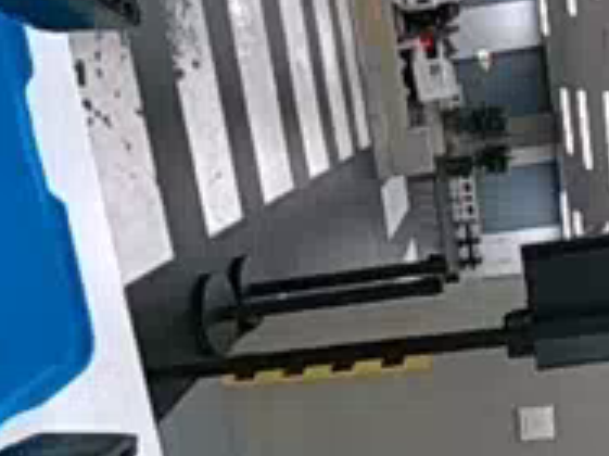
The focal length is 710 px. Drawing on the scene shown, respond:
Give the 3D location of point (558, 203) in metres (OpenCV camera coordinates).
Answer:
(4.184, -0.403, 11.198)

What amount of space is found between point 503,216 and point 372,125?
523.7 cm

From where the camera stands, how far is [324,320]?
9.742ft

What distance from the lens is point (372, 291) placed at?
2.59 metres

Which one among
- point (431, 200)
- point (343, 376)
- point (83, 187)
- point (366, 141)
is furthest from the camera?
point (431, 200)

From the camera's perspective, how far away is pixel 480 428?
253.5cm

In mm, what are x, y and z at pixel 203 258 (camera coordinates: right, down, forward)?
(-373, 118, 2750)

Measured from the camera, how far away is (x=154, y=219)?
7.969 ft

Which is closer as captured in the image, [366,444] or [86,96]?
[86,96]

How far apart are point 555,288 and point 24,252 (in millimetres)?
1467

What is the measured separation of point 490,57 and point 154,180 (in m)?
9.84

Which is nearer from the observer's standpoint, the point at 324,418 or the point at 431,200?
the point at 324,418

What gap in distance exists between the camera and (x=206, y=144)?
9.574 feet

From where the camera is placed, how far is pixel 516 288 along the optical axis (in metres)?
2.95

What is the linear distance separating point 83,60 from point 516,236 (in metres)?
10.22

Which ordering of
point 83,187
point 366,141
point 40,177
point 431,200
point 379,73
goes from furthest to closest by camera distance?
point 431,200 > point 379,73 > point 366,141 > point 83,187 > point 40,177

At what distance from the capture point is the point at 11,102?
0.49 metres

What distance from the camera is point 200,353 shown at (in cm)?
262.9

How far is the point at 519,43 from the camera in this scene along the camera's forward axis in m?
11.00

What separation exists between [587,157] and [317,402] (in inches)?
291.86

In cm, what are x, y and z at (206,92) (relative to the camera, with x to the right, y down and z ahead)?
(-39.2, -55.7, 298.1)

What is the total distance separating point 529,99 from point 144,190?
32.618 ft
